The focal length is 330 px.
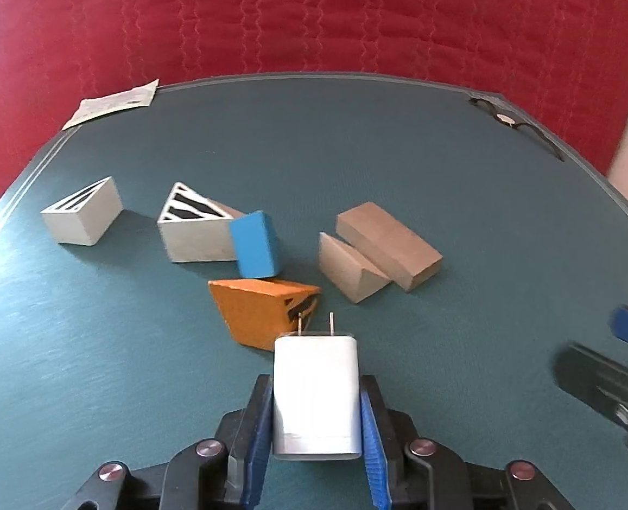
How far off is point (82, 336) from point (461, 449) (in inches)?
7.57

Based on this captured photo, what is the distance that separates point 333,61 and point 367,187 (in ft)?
1.27

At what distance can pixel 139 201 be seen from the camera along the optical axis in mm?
230

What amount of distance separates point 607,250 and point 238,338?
31.7 centimetres

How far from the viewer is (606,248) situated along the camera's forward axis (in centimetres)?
22.3

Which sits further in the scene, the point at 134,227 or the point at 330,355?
the point at 134,227

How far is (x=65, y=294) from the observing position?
16.3cm

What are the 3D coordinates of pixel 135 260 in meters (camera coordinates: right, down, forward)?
(-0.109, 0.001, 0.184)

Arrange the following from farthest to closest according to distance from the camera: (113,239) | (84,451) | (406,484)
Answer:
(113,239) > (84,451) > (406,484)

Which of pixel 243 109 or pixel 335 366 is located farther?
pixel 243 109

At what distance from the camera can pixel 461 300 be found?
0.17 meters

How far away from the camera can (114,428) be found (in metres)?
0.11

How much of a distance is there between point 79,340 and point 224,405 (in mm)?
91

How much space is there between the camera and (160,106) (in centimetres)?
38.9

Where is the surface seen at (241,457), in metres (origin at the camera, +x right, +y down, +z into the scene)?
(-0.018, 0.049, 0.070)

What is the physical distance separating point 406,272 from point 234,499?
135 millimetres

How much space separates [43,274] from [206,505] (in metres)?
0.21

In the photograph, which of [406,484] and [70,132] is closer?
[406,484]

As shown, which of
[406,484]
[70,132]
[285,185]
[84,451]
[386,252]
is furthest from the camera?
[70,132]

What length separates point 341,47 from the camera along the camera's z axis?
1.618ft

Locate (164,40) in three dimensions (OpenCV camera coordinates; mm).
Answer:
(-245, -365, 436)

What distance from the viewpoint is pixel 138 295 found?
165mm

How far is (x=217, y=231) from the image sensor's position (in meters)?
0.17
